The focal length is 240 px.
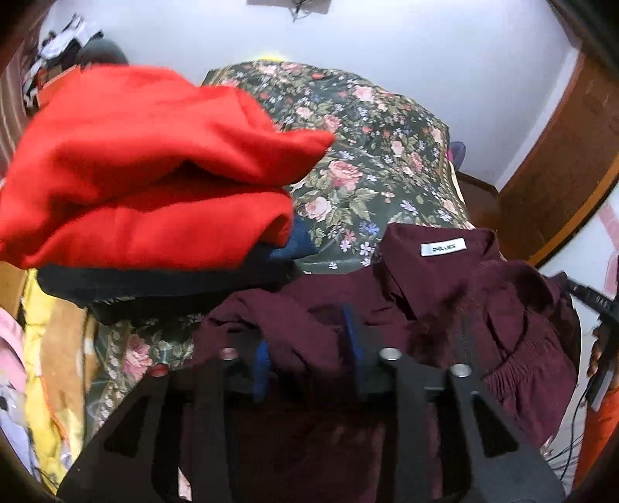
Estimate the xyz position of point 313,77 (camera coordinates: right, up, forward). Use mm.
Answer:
(11, 445, 497)

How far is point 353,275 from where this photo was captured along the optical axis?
0.794 feet

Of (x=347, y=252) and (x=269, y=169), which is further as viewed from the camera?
(x=347, y=252)

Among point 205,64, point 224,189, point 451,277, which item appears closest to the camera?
point 224,189

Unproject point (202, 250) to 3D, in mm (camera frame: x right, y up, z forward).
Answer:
(-58, 0, 121)

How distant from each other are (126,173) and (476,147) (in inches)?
80.95

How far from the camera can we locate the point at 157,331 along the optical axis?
0.218 meters

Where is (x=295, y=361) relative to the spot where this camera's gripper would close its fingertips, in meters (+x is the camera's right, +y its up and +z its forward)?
(-0.006, -0.015, -0.032)

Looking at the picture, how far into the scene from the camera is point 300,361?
99 mm

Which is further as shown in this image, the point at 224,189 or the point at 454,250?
the point at 454,250

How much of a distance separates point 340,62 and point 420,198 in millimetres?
1141

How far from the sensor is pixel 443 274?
22.3 cm

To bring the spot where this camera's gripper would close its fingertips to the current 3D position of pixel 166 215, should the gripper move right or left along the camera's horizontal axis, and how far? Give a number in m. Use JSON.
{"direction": "left", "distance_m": 0.076}

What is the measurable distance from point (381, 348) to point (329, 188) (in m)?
0.251

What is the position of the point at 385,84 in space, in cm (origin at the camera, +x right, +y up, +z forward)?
(43.5, 96.0, 107.8)

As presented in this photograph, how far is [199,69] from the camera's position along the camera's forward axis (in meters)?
0.912

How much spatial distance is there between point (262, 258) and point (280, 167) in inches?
2.57

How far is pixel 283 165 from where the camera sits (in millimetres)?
146

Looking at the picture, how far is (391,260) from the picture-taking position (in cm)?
22.1

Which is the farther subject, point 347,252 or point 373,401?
point 347,252

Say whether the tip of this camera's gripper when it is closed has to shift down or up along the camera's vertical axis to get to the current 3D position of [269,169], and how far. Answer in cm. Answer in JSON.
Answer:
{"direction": "up", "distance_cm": 8.5}

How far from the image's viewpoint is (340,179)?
1.003ft

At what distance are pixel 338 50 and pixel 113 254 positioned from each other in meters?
1.357

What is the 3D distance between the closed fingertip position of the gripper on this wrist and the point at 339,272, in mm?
128

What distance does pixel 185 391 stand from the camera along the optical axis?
0.201 ft

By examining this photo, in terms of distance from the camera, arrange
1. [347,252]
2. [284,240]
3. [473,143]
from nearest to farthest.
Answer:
1. [284,240]
2. [347,252]
3. [473,143]

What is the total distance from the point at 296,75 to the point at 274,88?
0.318ft
